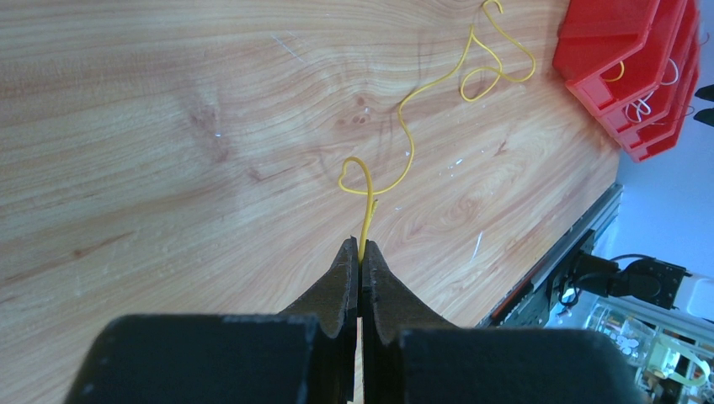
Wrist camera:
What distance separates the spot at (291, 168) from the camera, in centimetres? Roughly 19.3 cm.
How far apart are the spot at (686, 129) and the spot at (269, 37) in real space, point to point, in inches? Roughly 34.0 in.
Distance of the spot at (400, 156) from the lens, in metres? Roughly 0.252 m.
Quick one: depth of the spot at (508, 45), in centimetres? Roughly 31.7 cm.
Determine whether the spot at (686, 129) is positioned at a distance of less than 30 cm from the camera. No.
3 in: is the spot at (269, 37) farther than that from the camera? Yes.
